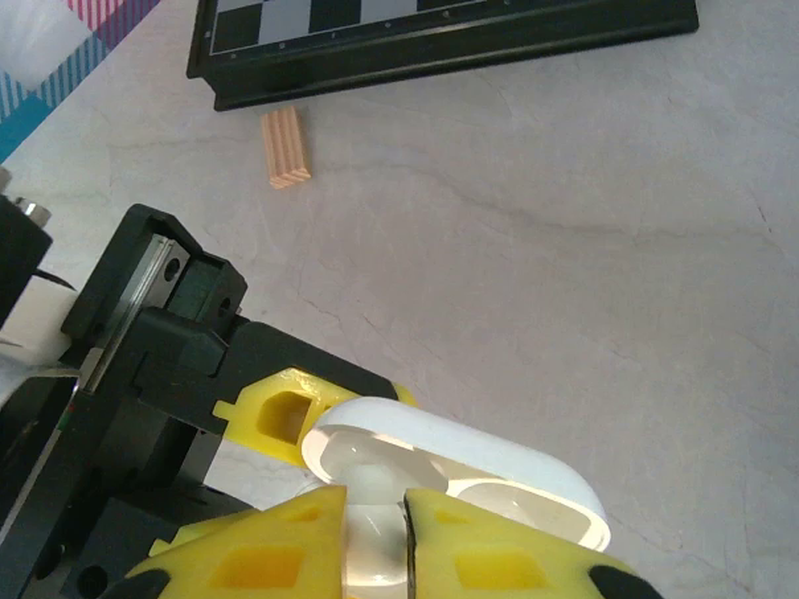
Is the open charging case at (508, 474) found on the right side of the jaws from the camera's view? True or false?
true

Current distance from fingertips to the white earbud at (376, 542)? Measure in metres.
about 0.008 metres

